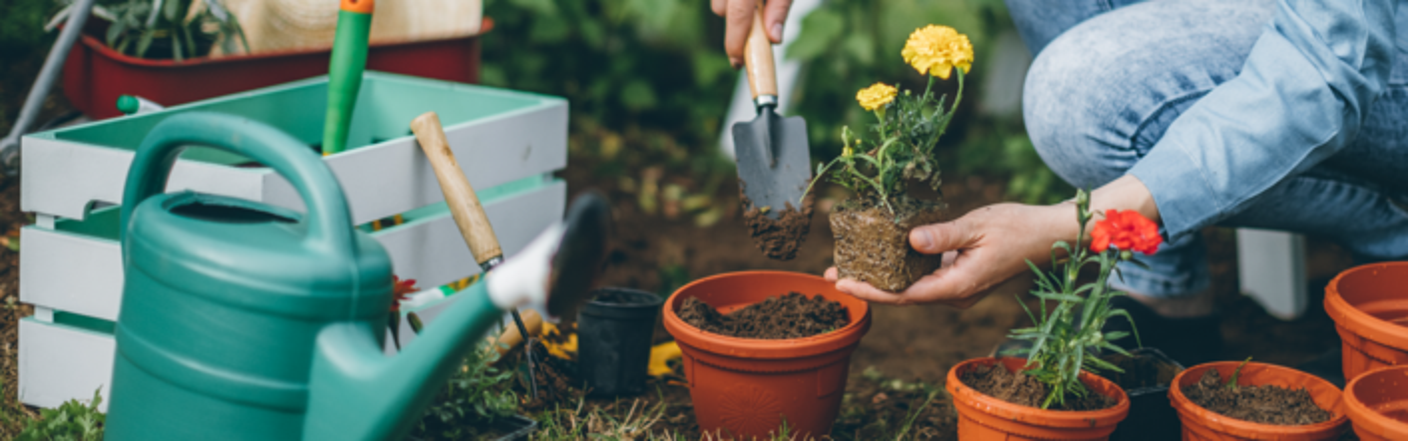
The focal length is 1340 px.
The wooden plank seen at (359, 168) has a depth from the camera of 45.5 inches.
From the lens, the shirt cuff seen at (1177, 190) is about 42.2 inches away.
